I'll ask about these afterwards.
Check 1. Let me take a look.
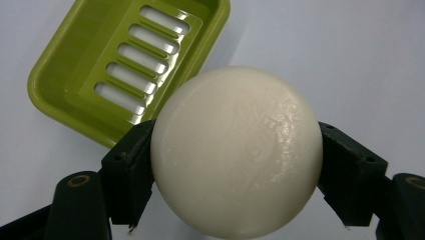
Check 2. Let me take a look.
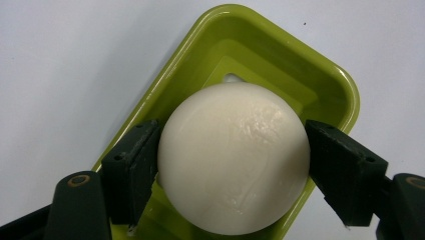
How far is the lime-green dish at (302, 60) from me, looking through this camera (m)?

0.118m

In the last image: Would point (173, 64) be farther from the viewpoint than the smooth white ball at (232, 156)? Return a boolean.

true

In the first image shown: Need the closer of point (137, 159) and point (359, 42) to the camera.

point (137, 159)

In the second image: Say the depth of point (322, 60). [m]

0.115m

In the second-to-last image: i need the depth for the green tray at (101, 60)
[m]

0.167m

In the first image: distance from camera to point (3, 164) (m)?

0.163m

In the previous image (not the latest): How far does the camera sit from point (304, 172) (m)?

0.074m

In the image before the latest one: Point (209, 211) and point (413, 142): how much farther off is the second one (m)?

0.097m

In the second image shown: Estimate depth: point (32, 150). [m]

0.135m

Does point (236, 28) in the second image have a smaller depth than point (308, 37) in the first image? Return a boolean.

true

